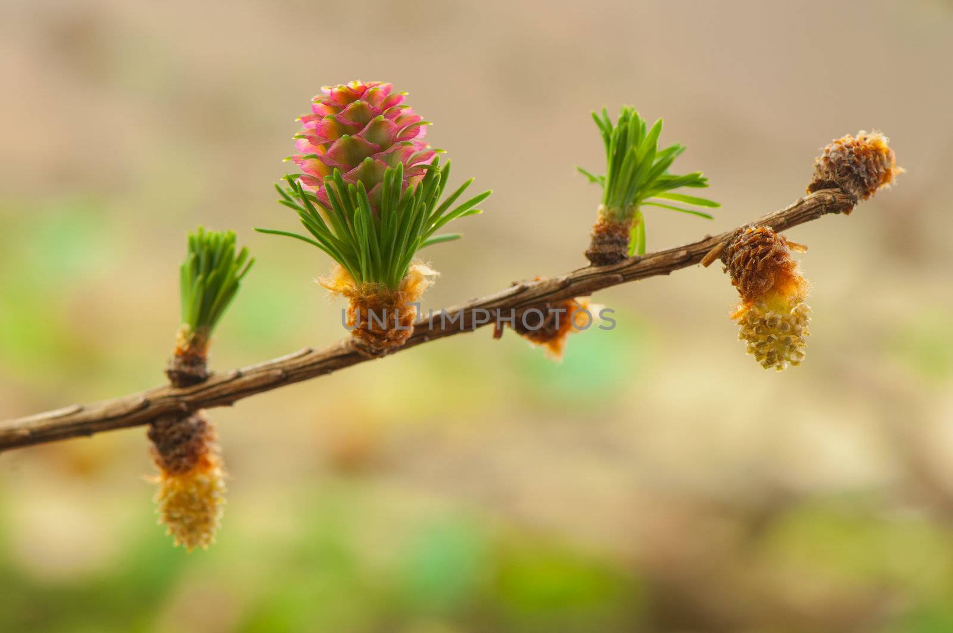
Tell me how long the green needle cluster at (377, 221) is, end to end.
-> 1.7 cm
From this vantage point, how far off is the green needle cluster at (377, 221)?
Options: 8.1 cm | 5.0 cm
-> 8.1 cm
